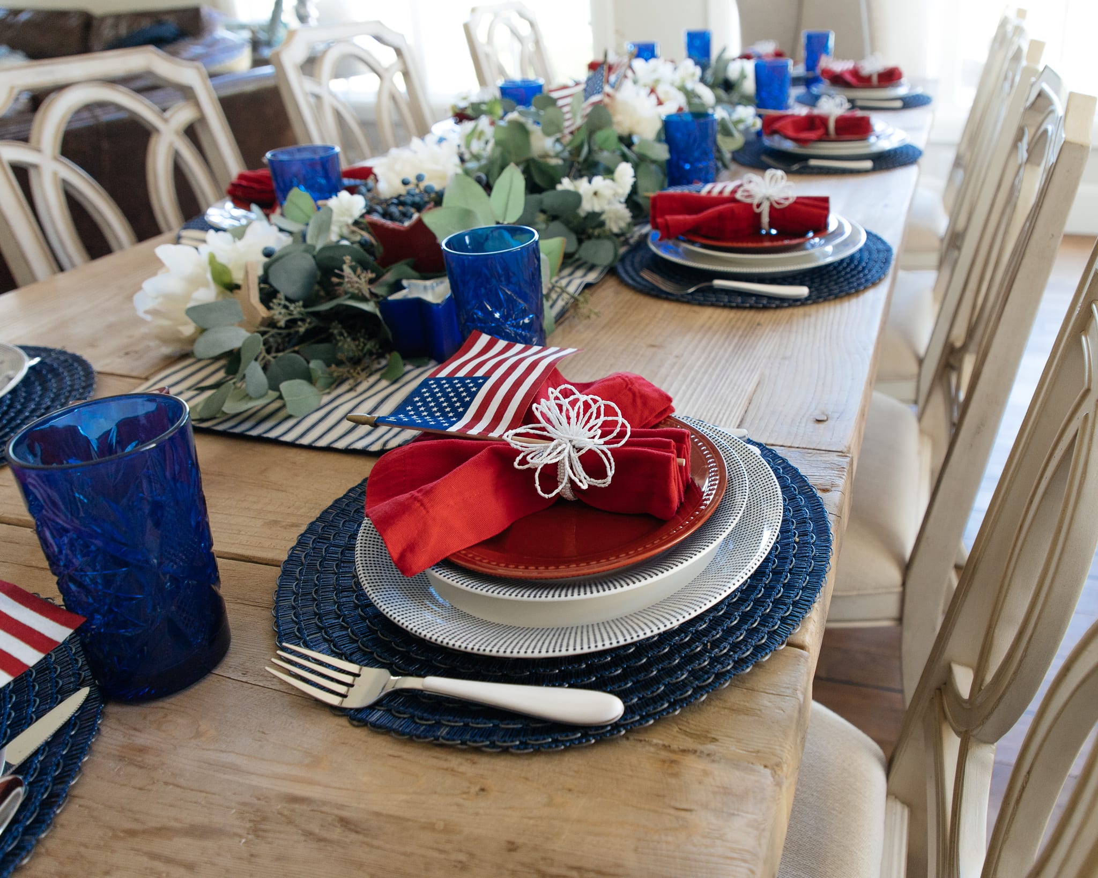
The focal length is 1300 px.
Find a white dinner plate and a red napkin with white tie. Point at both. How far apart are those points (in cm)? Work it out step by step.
White dinner plate: at (579, 638), depth ≈ 76.1 cm
Red napkin with white tie: at (499, 493), depth ≈ 82.8 cm
Difference across the image ≈ 9.5 cm
Depth difference = 82.8 − 76.1 = 6.7 cm
Distance = √(difference across the image² + depth difference²) = √(9.5² + 6.7²) = 11.6 cm
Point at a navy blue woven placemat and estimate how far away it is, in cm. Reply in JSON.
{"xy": [616, 669], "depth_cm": 76.3}
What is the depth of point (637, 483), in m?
0.813
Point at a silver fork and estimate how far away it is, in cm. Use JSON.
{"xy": [382, 683], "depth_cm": 76.7}
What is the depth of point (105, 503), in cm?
73.3
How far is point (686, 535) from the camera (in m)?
0.792
